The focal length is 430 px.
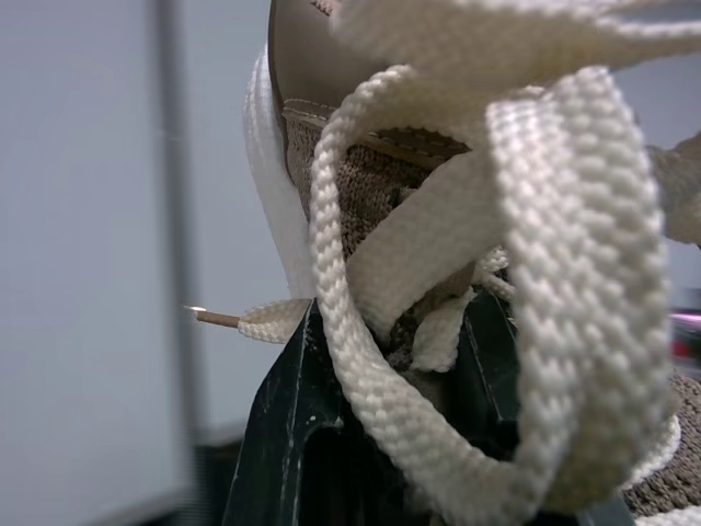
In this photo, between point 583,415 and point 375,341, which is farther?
point 375,341

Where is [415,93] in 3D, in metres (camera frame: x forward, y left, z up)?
(0.067, -0.009, 0.026)

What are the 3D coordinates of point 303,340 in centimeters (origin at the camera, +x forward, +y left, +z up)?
(6.7, 0.8, -1.2)

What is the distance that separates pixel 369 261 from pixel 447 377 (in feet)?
0.072

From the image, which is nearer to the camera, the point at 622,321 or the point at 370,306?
the point at 622,321

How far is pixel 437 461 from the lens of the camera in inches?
2.18

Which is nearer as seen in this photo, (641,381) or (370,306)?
(641,381)

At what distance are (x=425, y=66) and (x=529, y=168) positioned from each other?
0.074 ft

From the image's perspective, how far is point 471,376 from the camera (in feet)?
0.203

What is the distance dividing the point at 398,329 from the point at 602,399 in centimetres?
3.2

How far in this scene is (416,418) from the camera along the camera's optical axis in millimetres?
57

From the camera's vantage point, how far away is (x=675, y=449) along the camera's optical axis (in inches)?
3.36

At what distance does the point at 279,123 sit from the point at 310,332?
0.196ft

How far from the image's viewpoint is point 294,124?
0.323ft

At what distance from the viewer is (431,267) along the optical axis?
6.5 centimetres

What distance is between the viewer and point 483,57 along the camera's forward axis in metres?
0.064

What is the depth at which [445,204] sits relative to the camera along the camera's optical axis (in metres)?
0.061

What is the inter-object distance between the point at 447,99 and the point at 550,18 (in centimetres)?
1.7

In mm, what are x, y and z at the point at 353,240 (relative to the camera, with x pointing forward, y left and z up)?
(83, 0, 4)

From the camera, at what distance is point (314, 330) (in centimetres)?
6.8

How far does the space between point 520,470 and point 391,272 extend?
32 millimetres
